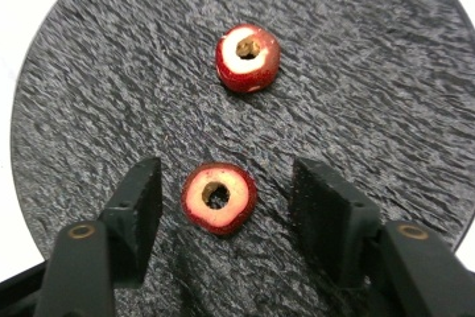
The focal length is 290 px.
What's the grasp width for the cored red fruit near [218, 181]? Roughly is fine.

3 centimetres

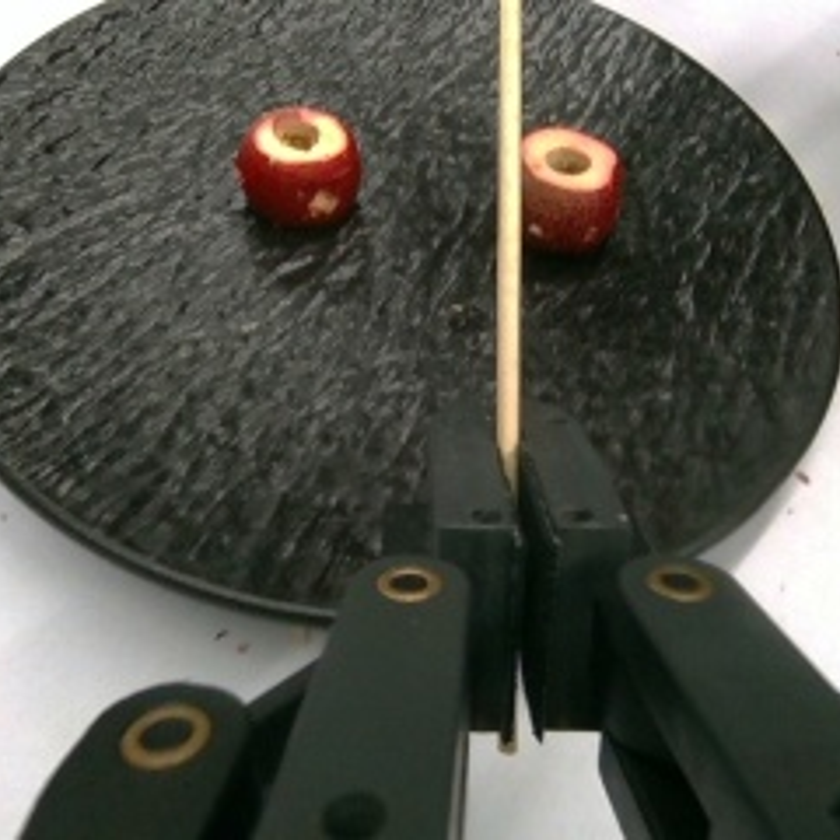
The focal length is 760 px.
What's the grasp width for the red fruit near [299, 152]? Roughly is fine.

3 centimetres

